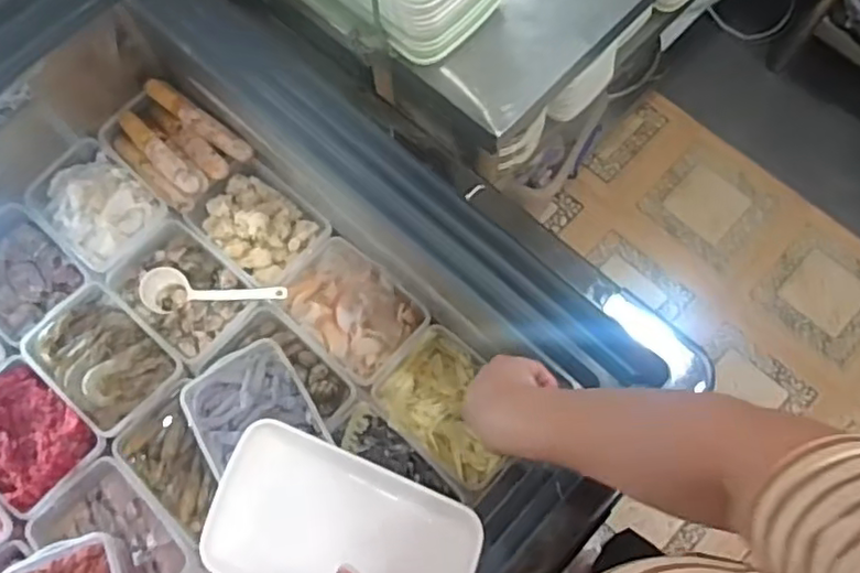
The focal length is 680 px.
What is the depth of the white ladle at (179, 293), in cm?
87.9
